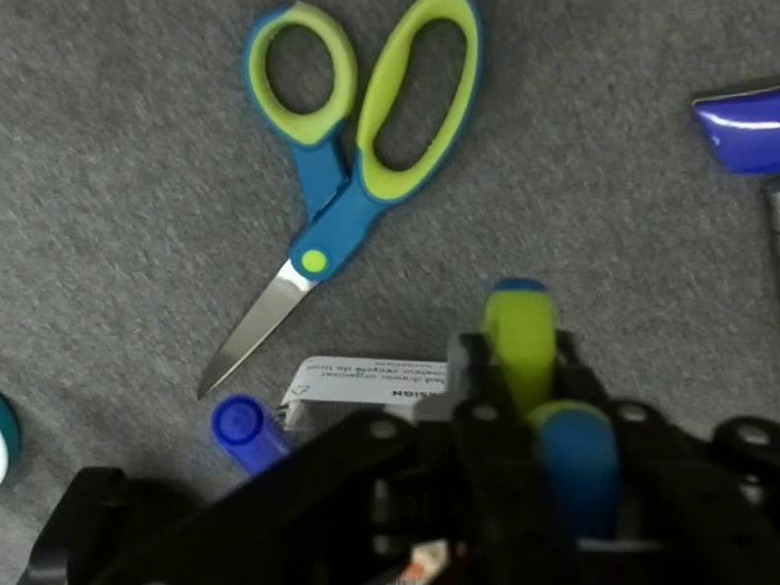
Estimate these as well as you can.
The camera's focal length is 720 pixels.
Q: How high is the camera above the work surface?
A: about 280 millimetres
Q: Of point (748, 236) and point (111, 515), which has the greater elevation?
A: point (111, 515)
